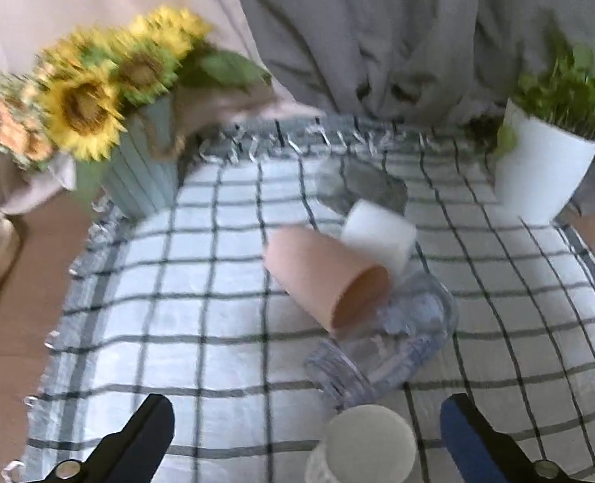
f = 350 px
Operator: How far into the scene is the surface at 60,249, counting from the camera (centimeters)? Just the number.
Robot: 44.0
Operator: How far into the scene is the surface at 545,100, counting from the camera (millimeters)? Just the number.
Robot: 313
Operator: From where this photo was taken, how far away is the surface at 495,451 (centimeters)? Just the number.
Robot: 6.5
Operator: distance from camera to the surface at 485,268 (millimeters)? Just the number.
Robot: 365
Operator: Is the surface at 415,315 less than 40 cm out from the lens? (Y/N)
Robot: Y
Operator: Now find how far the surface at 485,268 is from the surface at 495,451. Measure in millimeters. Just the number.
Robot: 344
